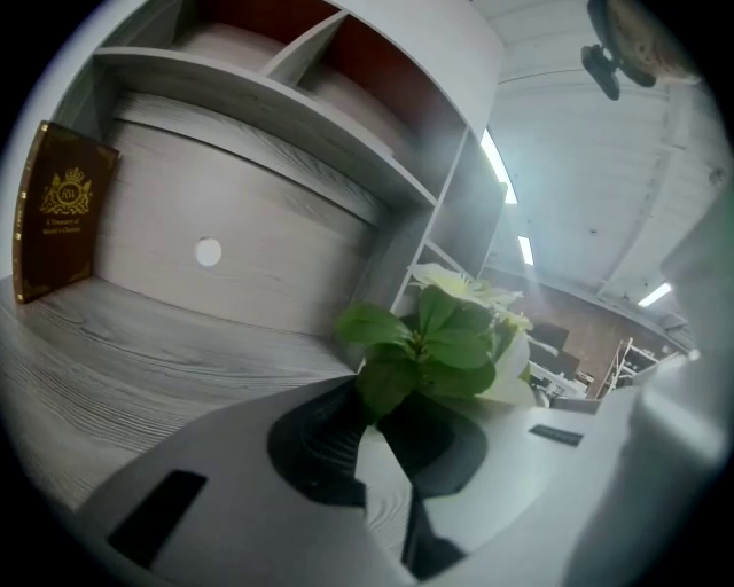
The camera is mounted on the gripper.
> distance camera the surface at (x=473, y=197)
~46 centimetres
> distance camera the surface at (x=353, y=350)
~33 centimetres
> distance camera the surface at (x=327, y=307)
~37 centimetres
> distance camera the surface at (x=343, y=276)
~37 centimetres
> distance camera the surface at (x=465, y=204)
~48 centimetres
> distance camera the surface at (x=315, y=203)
~29 centimetres
